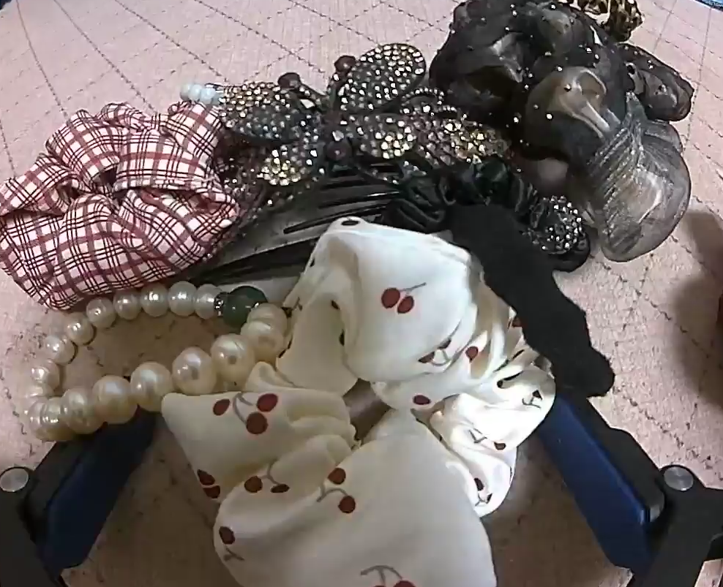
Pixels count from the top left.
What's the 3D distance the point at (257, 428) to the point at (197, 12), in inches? ~9.4 inches.
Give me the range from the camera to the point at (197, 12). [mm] ~207 millimetres.
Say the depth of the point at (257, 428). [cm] ~7.4 centimetres.
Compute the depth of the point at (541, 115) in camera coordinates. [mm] ~101 millimetres.
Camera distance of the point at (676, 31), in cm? ~21.8 centimetres.
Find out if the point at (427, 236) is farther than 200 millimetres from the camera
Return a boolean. False
